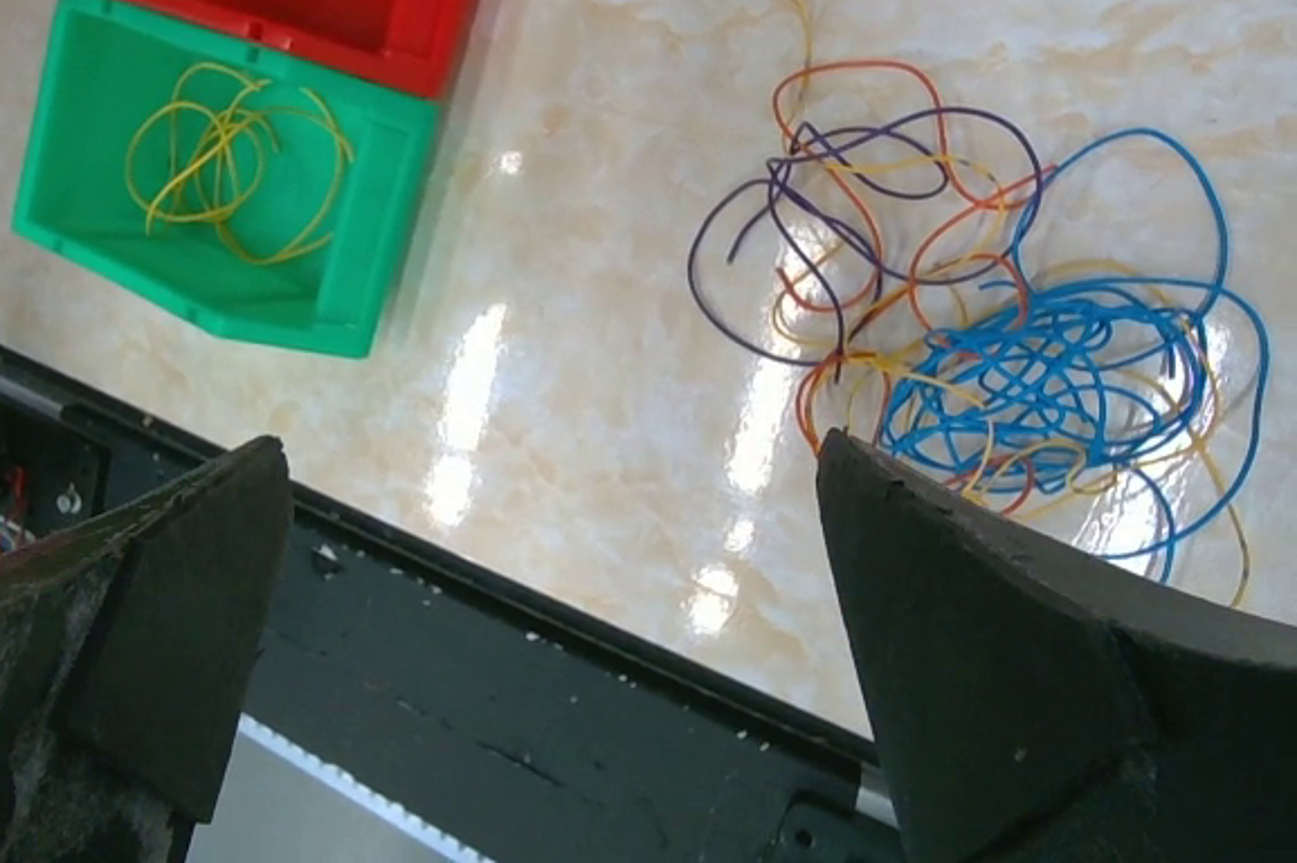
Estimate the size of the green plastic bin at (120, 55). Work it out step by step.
Actual size ≈ 18.7 cm
Edges: (33, 124), (406, 244)
Apparent size = √((406 - 33)² + (244 - 124)²) = 392 px
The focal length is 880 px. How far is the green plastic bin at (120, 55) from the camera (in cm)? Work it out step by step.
Depth = focal length · actual size / apparent size = 880 · 18.7 / 392 = 42.0 cm
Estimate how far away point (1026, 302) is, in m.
0.32
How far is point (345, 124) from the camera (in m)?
0.43
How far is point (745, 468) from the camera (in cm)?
36.3
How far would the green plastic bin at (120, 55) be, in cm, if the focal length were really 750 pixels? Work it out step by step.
Depth = focal length · actual size / apparent size = 750 · 18.7 / 392 = 35.8 cm
